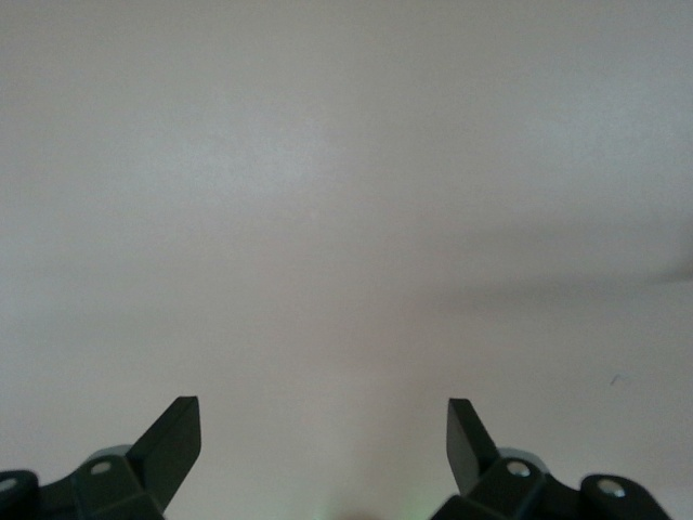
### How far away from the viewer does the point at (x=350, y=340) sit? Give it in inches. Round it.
25 inches

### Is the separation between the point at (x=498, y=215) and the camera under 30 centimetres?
nope

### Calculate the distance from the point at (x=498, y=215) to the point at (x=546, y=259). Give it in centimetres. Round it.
9 centimetres

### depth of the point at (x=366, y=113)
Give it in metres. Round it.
0.57 metres

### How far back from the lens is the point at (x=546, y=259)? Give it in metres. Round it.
0.58 metres

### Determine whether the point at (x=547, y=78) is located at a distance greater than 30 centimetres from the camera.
yep

